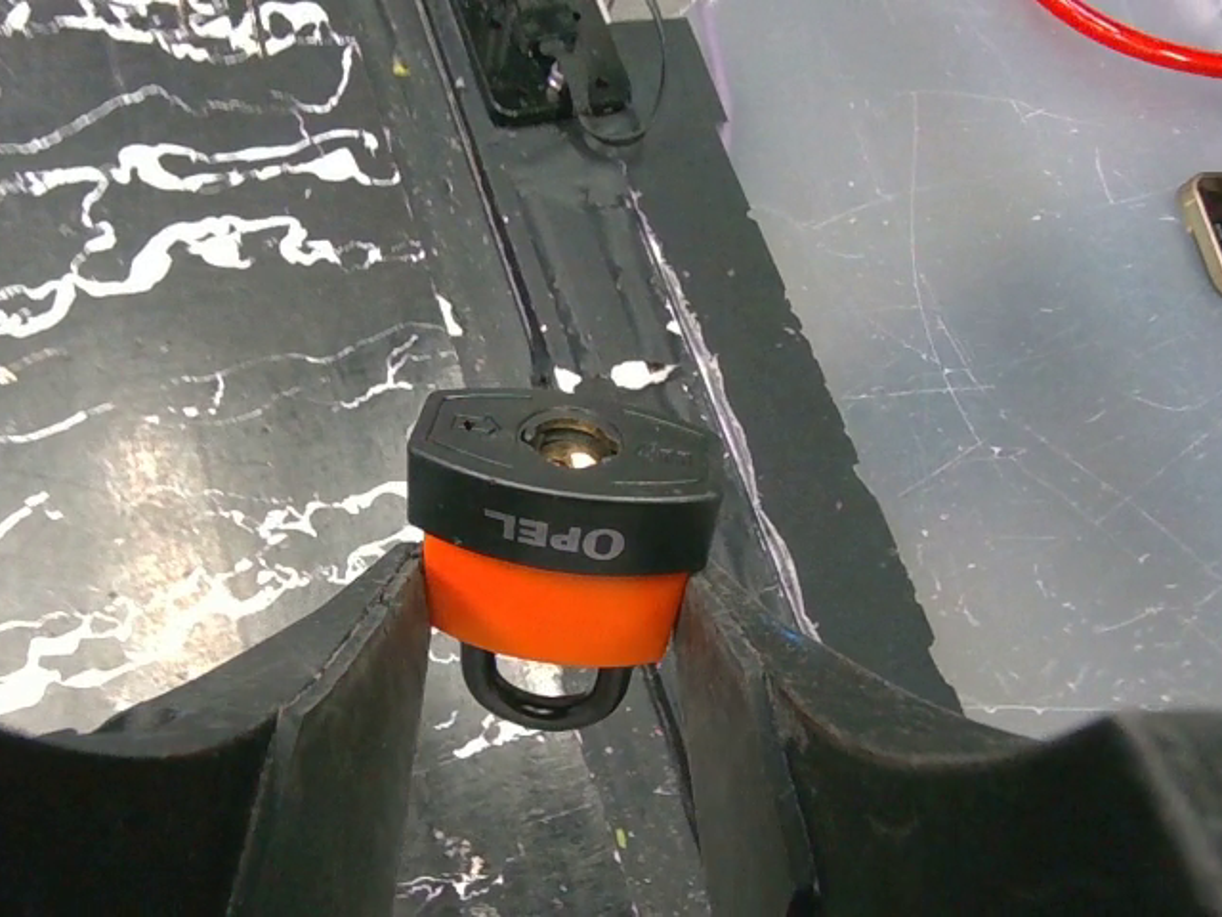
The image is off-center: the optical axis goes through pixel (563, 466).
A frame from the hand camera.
Q: Where would the padlock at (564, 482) be in the camera's coordinate system (x right, y down, z forward)? Give x, y, z in cm.
A: [0.0, 0.2, 11.2]
